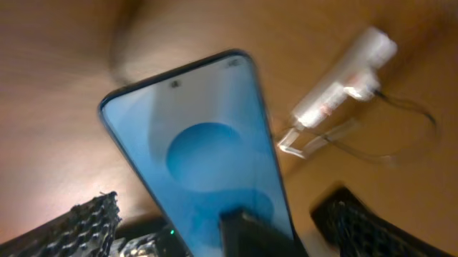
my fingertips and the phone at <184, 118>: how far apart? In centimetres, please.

4.8

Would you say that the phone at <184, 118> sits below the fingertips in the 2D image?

no

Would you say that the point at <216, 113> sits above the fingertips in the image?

yes

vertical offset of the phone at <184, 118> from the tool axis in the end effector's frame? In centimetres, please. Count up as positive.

2.7

